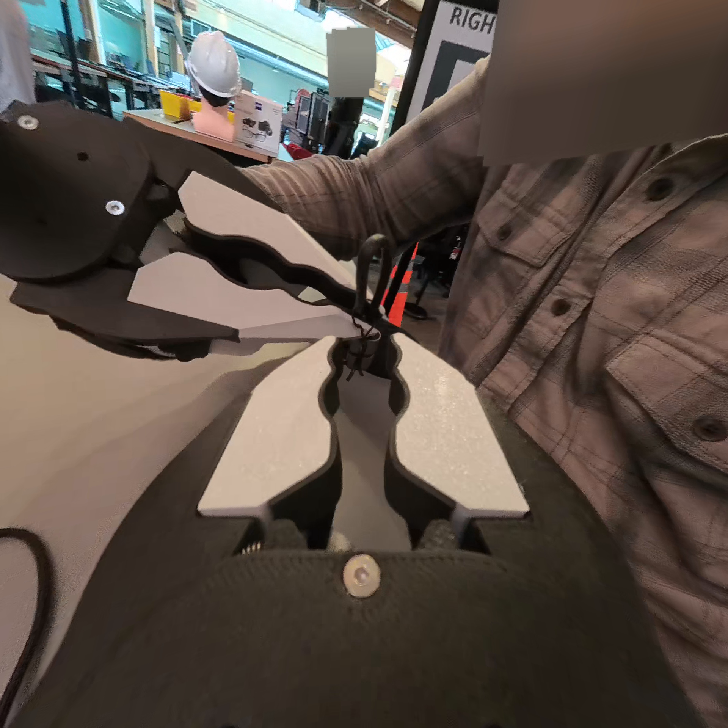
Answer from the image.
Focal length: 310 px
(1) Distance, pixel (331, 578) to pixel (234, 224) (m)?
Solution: Roughly 0.134 metres in a straight line.
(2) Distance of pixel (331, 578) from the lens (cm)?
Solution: 4.9 centimetres or so.
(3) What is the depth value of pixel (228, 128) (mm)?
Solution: About 1526 millimetres.
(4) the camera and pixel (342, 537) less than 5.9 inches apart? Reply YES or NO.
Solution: NO
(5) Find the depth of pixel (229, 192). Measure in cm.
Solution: Roughly 13.3 centimetres.
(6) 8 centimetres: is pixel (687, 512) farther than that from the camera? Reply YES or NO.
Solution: YES
